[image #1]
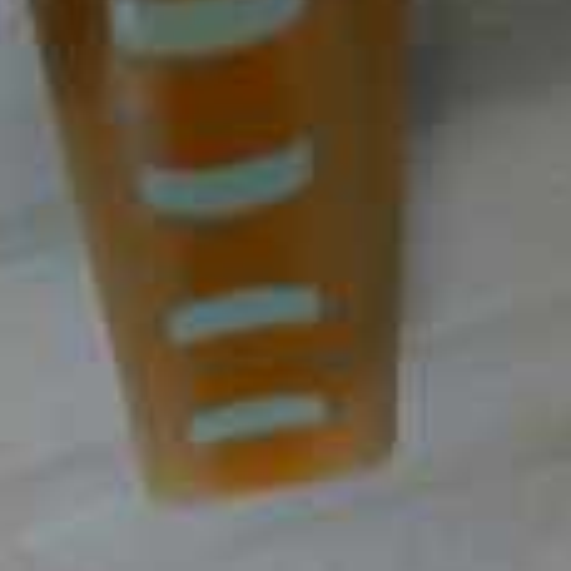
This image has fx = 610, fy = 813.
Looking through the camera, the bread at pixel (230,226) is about eight centimetres away.
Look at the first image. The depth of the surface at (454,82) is ten centimetres.
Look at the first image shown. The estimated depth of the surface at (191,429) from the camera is nine centimetres.
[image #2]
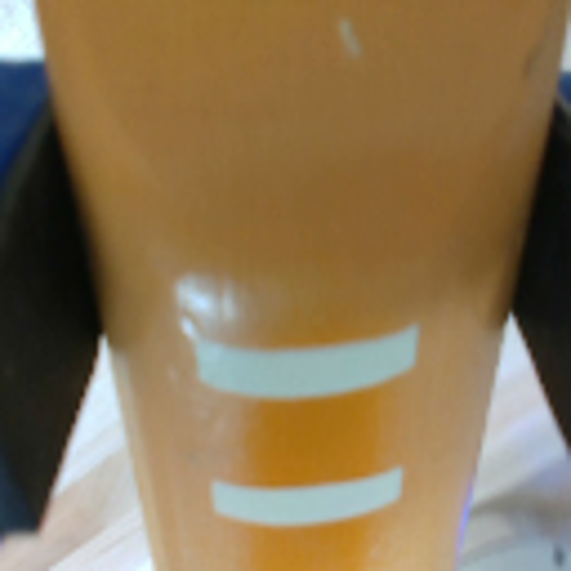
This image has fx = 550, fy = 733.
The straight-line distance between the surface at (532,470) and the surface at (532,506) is three centimetres.
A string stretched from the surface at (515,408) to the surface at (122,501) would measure twenty-three centimetres.
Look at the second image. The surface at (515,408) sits thirty-two centimetres from the camera.
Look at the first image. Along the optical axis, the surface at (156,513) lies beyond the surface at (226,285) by six centimetres.
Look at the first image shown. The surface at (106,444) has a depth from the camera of thirteen centimetres.
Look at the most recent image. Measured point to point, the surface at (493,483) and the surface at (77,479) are twenty-five centimetres apart.
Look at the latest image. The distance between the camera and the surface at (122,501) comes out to thirty-one centimetres.
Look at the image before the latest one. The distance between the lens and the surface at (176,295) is eight centimetres.
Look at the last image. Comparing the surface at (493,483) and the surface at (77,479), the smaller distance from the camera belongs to the surface at (77,479).
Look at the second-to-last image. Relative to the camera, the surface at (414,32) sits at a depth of nine centimetres.
